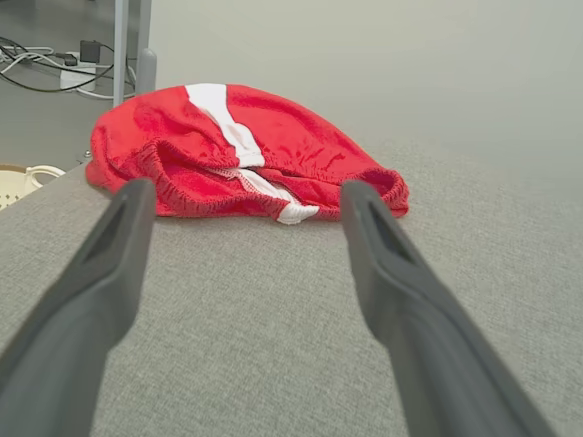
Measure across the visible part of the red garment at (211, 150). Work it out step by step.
Real size ≈ 24.1 cm
Endpoints: (91, 143), (374, 161)
Size in the image = √((374 - 91)² + (161 - 143)²) = 284 px
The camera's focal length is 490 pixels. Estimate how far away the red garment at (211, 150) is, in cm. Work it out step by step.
Distance from the camera = focal length × real size / size in the image = 490 × 24.1 / 284 = 41.6 cm
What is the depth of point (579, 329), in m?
0.292
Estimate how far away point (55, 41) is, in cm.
177.5
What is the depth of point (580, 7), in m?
0.674
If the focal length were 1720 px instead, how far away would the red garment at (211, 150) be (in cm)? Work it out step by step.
Distance from the camera = focal length × real size / size in the image = 1720 × 24.1 / 284 = 146.0 cm
